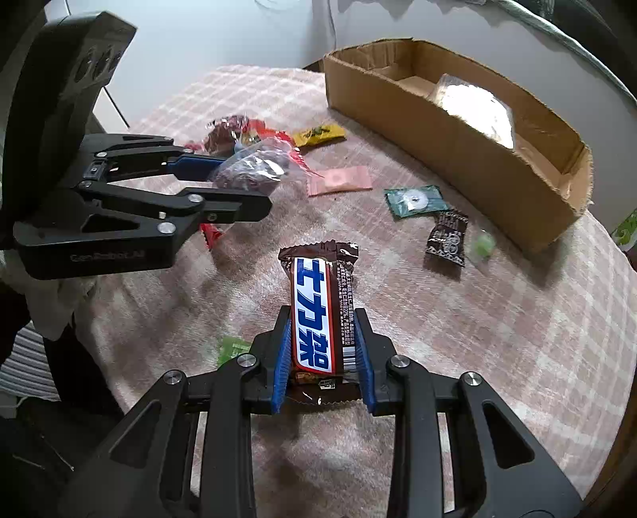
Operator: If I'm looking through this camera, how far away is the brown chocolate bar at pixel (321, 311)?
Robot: approx. 0.104 m
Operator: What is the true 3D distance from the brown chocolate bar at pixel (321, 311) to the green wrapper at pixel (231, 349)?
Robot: approx. 0.067 m
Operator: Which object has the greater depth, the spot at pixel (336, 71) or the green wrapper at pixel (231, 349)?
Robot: the spot at pixel (336, 71)
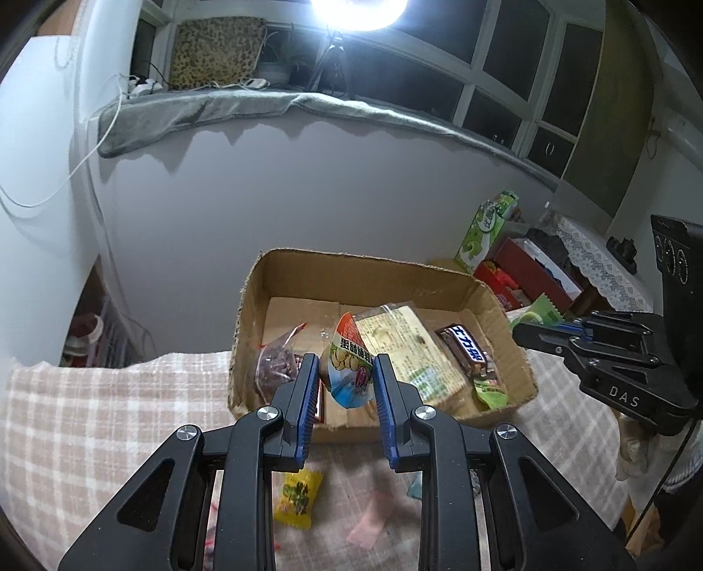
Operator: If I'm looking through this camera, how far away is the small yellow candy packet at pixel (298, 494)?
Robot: approx. 0.151 m
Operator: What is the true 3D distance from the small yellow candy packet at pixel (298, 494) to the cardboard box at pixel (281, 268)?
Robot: approx. 0.208 m
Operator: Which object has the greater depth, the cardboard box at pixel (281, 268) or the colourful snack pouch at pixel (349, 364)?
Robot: the cardboard box
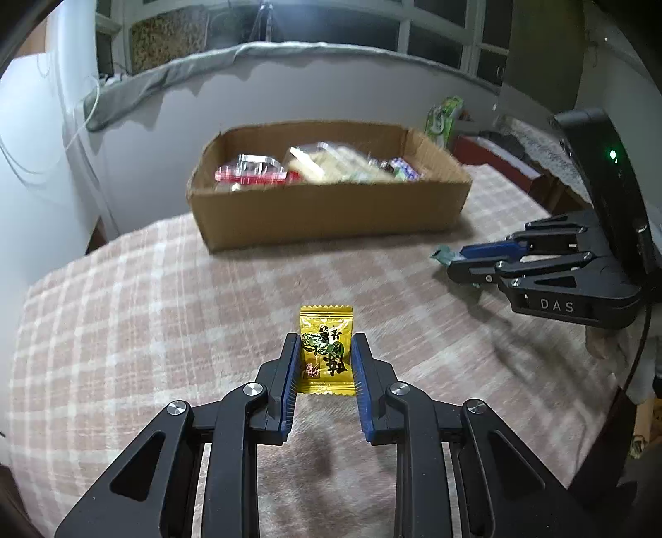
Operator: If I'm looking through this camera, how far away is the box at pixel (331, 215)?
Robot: approx. 0.204 m
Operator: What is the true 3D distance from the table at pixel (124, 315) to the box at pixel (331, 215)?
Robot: approx. 0.198 m
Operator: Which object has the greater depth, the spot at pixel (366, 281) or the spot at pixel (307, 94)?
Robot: the spot at pixel (307, 94)
